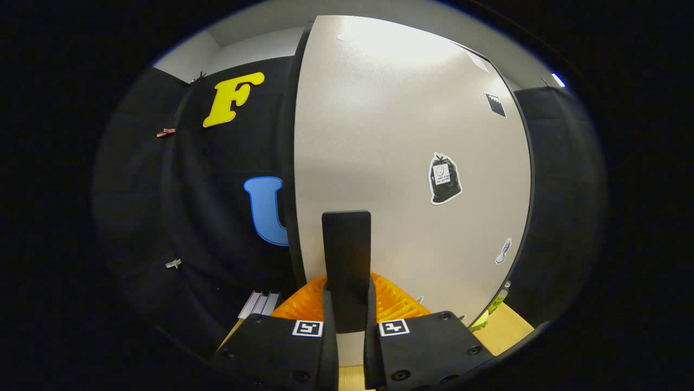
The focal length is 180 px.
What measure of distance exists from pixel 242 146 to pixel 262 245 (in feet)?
1.413

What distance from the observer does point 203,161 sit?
1.660ft

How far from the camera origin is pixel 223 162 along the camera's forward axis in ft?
1.741

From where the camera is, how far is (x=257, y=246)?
58.4 centimetres

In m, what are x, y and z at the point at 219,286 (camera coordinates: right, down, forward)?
(-0.597, 0.437, 0.552)

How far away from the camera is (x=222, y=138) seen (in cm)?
51.8

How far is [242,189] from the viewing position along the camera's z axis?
55.7cm

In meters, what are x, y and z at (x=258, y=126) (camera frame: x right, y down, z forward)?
(-0.348, -0.328, 0.550)

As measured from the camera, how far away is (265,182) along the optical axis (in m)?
0.555

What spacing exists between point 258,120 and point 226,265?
2.221 ft

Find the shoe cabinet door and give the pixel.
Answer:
(401, 152)

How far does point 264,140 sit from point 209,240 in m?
0.507

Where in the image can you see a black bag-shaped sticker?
[445, 177]

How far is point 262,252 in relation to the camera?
0.590 metres

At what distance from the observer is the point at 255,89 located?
0.518 meters

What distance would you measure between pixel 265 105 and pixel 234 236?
1.958 feet
